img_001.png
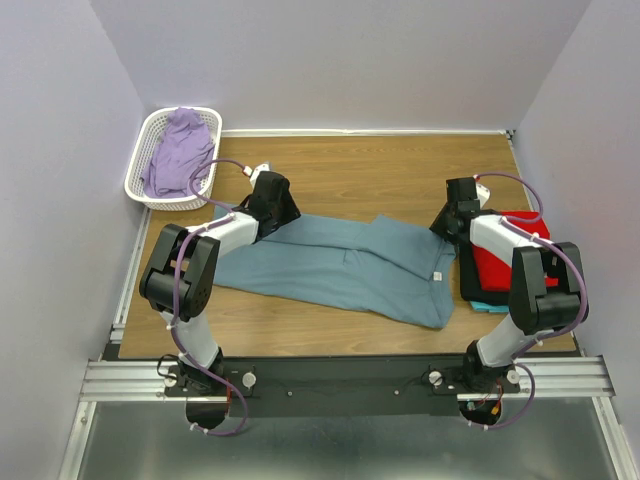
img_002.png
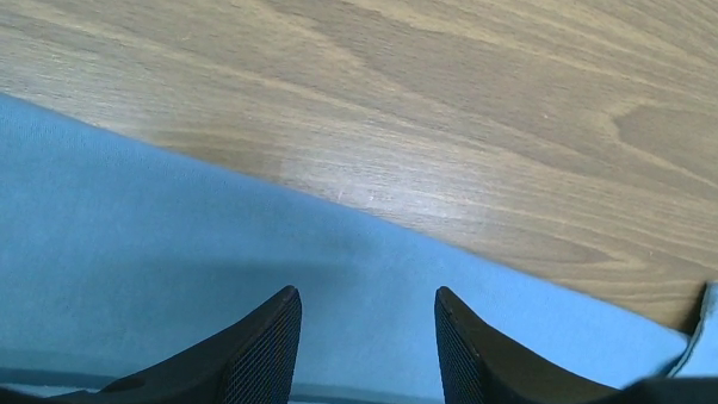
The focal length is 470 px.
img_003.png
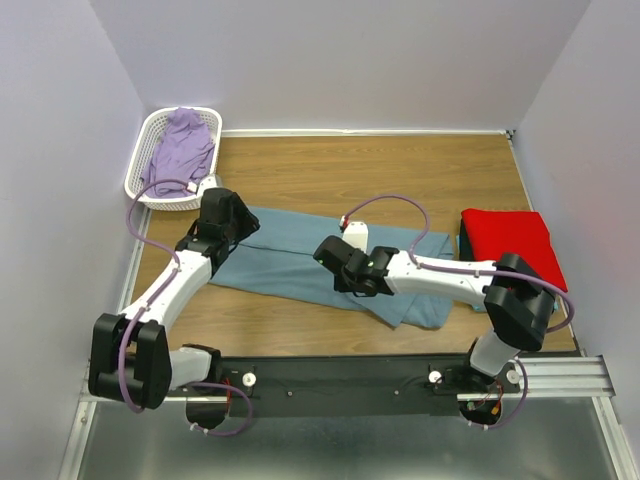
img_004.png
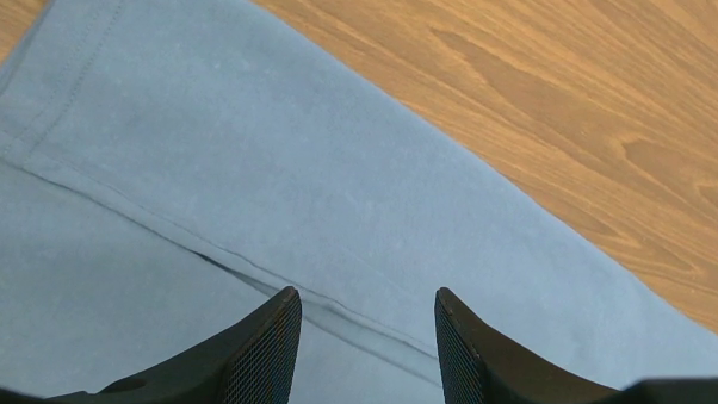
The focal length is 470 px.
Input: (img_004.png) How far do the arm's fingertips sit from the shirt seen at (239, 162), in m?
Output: Distance from the claw tips to the shirt seen at (239, 162) is estimated at 0.130m.
